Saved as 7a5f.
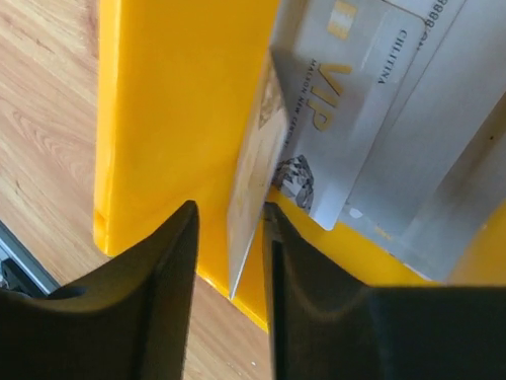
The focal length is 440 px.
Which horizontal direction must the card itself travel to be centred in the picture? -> left
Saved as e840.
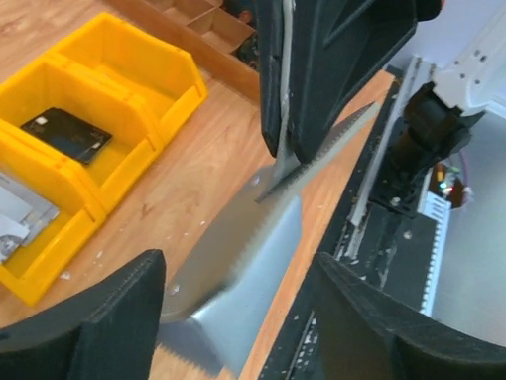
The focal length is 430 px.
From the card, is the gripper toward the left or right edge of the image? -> right
